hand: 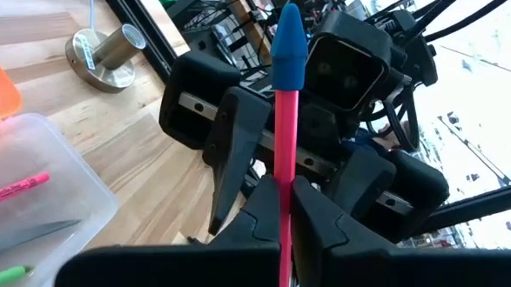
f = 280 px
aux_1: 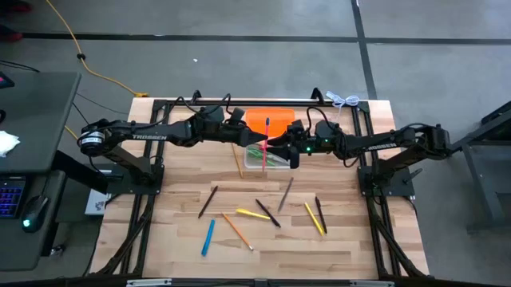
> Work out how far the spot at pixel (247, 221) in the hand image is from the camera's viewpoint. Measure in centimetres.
About 6.9 cm from the camera.
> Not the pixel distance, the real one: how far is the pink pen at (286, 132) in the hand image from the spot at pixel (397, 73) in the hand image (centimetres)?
Roughly 11.9 cm in a straight line.
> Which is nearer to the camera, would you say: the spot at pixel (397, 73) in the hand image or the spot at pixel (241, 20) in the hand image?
The spot at pixel (397, 73) in the hand image, I think.
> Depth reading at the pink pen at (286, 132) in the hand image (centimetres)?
9.1 cm or so.
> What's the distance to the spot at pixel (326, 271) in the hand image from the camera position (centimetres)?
Estimated at 6.3 cm.
